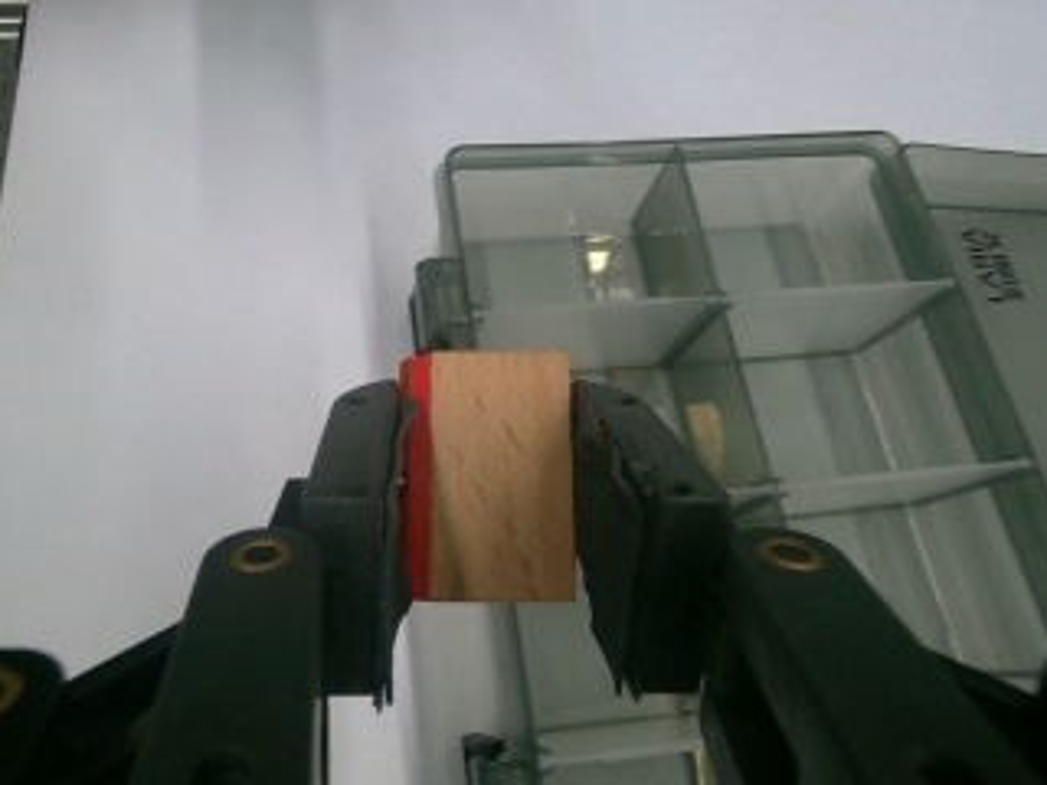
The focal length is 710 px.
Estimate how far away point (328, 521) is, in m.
0.068
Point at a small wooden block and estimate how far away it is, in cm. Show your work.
Position in the image: (489, 475)
Opposite edges: (489, 354), (489, 600)
Size in the image = 600 − 354 = 246 px
Real size ≈ 2.9 cm
Depth = focal length × real size ÷ size in the image = 710 × 2.9 ÷ 246 = 8.4 cm
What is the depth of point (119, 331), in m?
0.207
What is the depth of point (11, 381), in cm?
19.9
